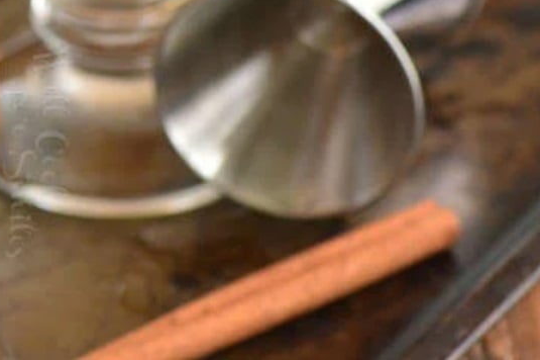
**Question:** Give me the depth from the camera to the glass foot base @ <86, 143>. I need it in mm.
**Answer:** 686

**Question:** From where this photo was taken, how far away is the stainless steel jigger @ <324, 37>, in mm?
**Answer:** 656

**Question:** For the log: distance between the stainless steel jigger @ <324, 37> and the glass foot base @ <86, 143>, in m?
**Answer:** 0.060

